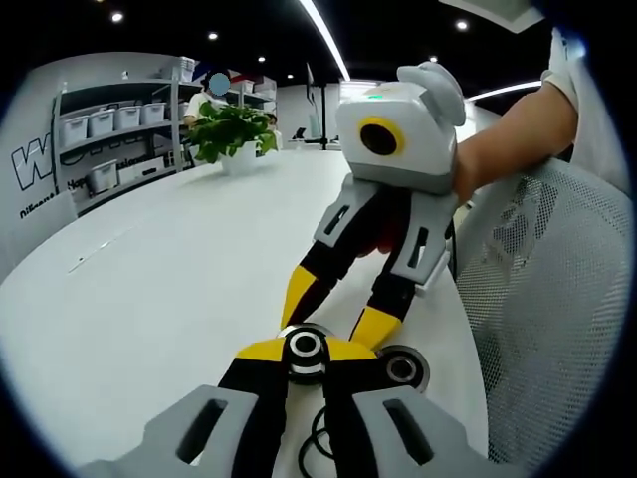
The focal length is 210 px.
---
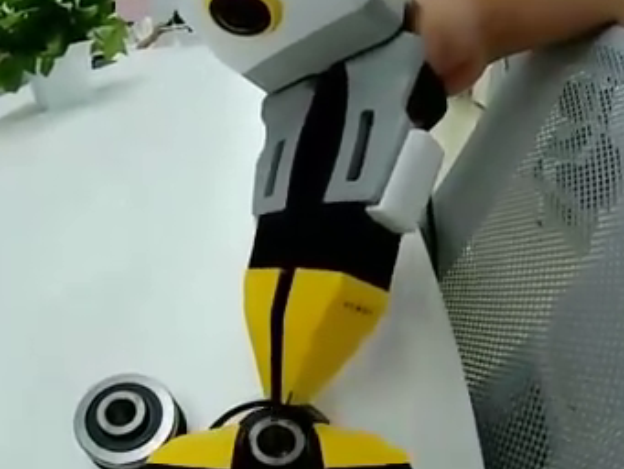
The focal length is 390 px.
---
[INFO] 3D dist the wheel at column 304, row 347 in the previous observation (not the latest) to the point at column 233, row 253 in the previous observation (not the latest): 6.6 in
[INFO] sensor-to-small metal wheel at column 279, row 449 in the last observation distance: 4.7 in
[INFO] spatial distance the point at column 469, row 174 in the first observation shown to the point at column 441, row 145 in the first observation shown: 3.6 in
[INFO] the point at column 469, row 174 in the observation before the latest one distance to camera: 5.7 in
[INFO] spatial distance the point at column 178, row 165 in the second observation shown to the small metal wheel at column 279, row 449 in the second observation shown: 11.8 in
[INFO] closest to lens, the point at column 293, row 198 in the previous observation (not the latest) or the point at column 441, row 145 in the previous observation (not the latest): the point at column 441, row 145 in the previous observation (not the latest)
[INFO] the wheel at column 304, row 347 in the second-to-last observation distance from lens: 4.9 in
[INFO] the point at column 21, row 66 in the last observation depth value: 21.2 in
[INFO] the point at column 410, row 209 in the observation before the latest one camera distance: 4.9 in
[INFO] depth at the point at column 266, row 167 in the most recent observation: 6.4 in
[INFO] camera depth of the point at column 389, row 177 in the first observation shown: 5.1 in
